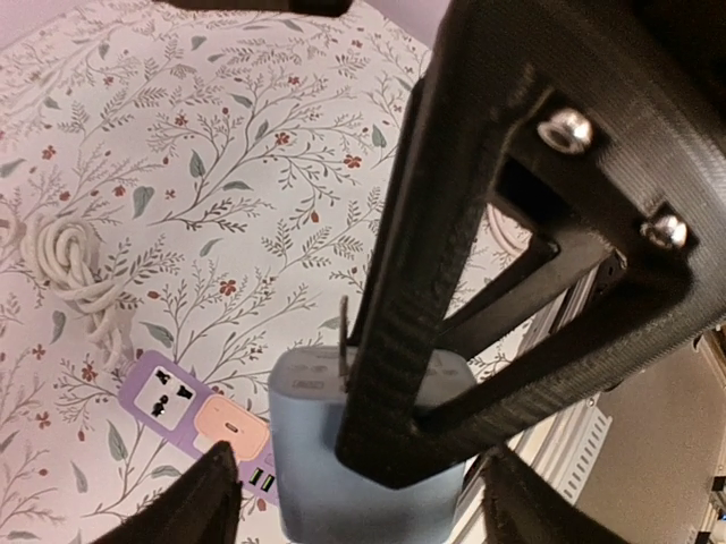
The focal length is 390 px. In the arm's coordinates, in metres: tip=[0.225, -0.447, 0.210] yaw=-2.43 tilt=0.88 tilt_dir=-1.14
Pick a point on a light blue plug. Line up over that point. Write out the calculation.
Light blue plug: pixel (314, 469)
Spot straight below the gripper: (360, 465)
Gap right in the image ≈ -0.018 m
Gap up in the image ≈ 0.002 m
Image right, in the arm's axes = (cos(yaw), sin(yaw)) = (cos(-2.43), sin(-2.43)) = (-0.757, -0.653)
Image up, in the arm's axes = (-sin(yaw), cos(yaw)) = (0.653, -0.757)
Move = gap right * image right + gap up * image up = -0.018 * (-0.757, -0.653) + 0.002 * (0.653, -0.757) = (0.015, 0.010) m
Target = tip + move = (0.225, -0.447) + (0.015, 0.010) = (0.240, -0.437) m
Distance to move = sqrt(0.015^2 + 0.010^2) = 0.018 m
Lined up already (within 0.02 m)? 0.018 < 0.02, so yes
